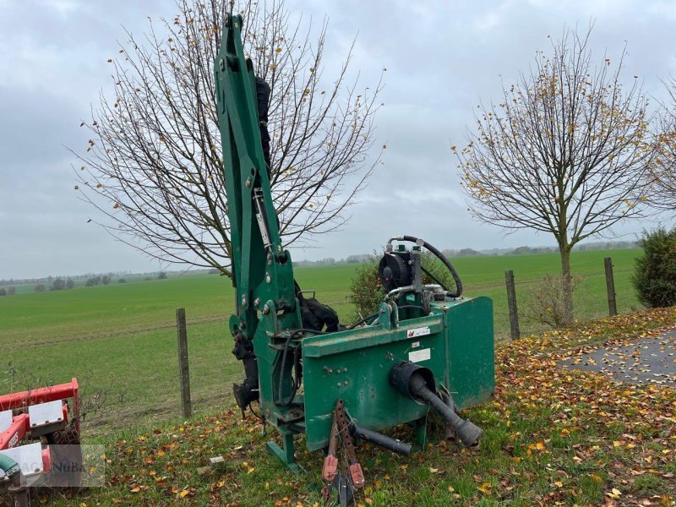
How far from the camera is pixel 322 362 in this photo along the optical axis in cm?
374

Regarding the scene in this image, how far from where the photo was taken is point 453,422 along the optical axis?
3686 millimetres

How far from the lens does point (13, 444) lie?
3.84 meters

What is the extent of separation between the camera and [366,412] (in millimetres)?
3980

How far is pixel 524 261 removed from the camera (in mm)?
71750

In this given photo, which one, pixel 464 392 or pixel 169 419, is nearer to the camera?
pixel 464 392

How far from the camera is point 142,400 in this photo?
398 inches

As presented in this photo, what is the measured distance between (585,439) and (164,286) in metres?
80.8

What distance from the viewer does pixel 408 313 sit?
490 cm

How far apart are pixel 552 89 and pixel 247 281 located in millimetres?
9892

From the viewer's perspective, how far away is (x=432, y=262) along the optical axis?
1115 cm

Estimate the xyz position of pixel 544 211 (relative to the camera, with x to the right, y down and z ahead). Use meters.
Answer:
(4.97, -1.01, 12.09)

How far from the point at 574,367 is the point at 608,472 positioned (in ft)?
12.1

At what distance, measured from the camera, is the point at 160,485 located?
442cm

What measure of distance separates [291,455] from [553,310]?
9.06 meters

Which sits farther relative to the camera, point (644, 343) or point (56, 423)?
point (644, 343)

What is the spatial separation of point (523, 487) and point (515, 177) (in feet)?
30.5

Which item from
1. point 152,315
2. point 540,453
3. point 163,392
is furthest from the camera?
point 152,315

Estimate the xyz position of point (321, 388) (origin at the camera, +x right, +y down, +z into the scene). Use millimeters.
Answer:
(-123, 1006, 3746)

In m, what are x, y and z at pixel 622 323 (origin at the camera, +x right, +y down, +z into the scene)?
(5.95, 1.46, 10.50)

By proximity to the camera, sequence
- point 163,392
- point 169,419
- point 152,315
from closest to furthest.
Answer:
point 169,419
point 163,392
point 152,315

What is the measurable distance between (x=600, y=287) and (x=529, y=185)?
19.8 metres

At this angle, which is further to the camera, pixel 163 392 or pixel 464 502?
pixel 163 392
